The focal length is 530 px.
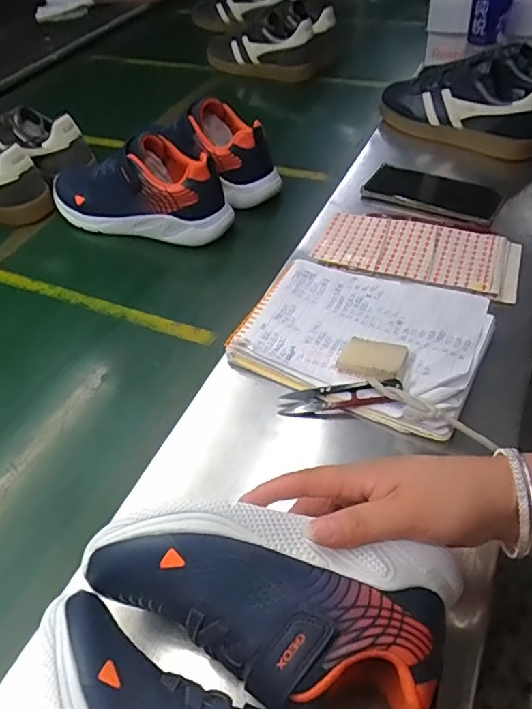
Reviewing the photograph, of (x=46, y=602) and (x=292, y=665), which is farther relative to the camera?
(x=46, y=602)

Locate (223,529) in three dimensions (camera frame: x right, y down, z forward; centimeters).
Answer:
(-2.4, 9.7, 29.2)

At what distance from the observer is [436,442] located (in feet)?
1.385

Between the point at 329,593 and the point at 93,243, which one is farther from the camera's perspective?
the point at 93,243

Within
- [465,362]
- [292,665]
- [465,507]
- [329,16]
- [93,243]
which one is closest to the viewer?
[292,665]

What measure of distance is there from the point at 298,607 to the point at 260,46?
3.230 feet

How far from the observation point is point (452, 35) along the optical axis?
0.839m

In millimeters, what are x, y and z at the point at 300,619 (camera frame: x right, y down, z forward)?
(17, 134, 267)

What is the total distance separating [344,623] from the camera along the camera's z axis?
0.878 ft

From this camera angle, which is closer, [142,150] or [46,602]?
[46,602]

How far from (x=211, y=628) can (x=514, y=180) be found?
0.719 meters

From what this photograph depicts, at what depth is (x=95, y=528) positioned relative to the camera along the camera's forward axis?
0.420 m

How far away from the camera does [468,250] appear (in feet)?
1.814

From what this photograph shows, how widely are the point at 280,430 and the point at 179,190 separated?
33.2cm

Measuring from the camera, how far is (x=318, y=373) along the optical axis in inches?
18.53

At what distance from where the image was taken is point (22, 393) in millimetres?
516

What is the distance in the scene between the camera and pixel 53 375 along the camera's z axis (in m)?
0.528

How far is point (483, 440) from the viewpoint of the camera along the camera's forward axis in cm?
40.9

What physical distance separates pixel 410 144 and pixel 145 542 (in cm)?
68.3

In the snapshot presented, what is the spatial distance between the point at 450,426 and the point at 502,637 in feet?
0.606

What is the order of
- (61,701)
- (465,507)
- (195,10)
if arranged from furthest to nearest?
(195,10)
(465,507)
(61,701)

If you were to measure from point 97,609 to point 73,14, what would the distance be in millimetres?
1474

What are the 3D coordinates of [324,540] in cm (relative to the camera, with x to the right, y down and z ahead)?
(3.2, 10.0, 28.6)
